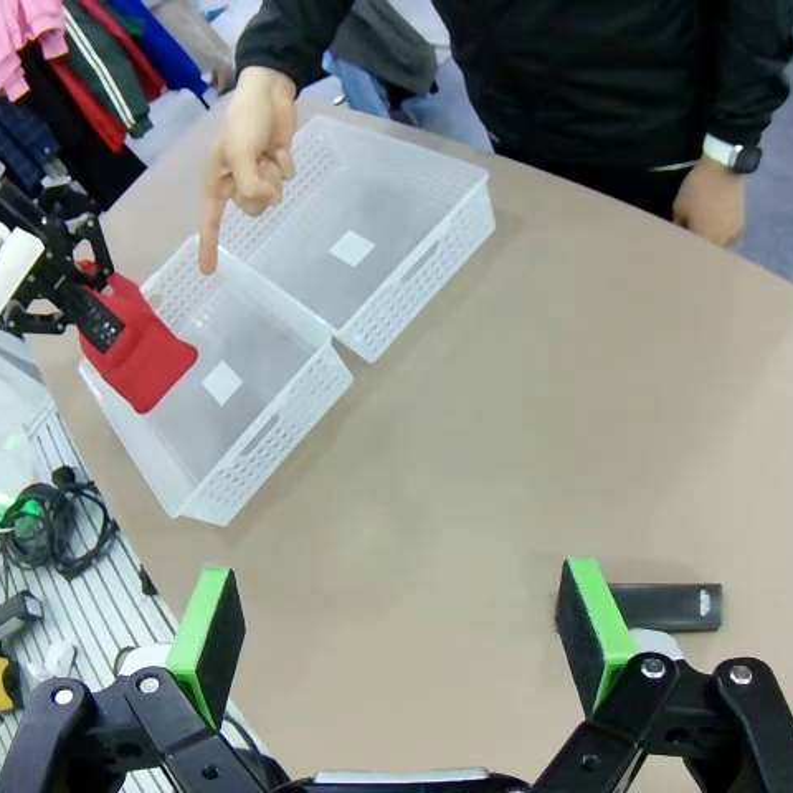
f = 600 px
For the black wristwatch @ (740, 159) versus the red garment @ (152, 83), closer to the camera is the black wristwatch.
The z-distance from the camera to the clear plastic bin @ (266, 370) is 62.6 cm.
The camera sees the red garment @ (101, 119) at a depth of 165.5 cm.
